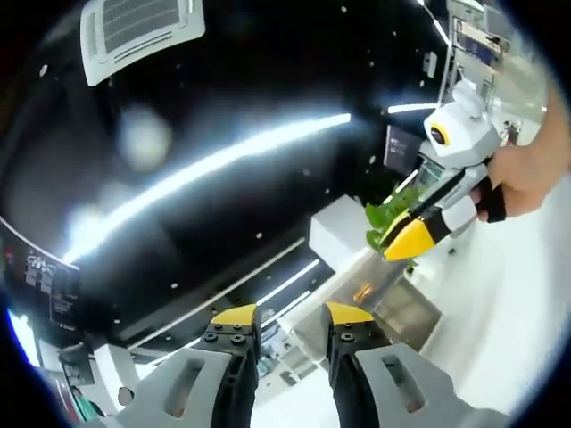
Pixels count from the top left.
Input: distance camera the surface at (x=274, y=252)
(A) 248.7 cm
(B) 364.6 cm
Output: (B)
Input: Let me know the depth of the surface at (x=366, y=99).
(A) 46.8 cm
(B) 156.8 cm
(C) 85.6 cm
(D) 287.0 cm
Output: (D)
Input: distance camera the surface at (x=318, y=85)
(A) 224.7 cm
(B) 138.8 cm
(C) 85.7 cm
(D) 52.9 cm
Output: (A)
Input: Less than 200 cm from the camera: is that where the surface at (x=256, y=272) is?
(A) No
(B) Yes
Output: (A)
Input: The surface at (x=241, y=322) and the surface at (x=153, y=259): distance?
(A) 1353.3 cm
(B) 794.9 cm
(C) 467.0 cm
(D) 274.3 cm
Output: (D)
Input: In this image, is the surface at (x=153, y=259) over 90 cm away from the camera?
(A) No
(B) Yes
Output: (B)
